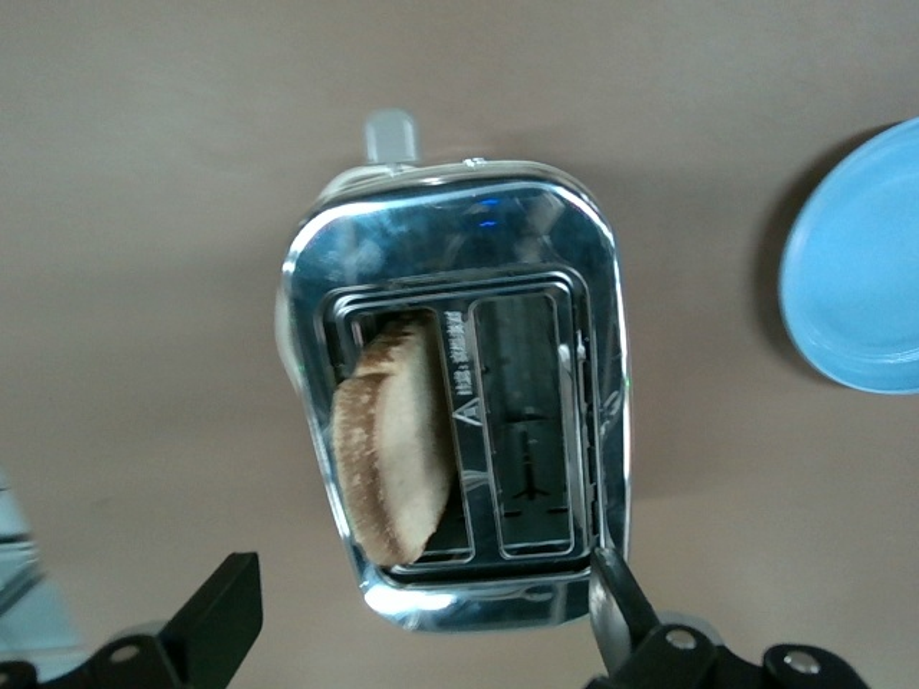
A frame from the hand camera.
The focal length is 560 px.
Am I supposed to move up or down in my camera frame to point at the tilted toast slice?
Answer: Up.
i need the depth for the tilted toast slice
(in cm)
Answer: 24.1 centimeters.
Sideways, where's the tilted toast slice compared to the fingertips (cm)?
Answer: Left by 1.9 centimeters.
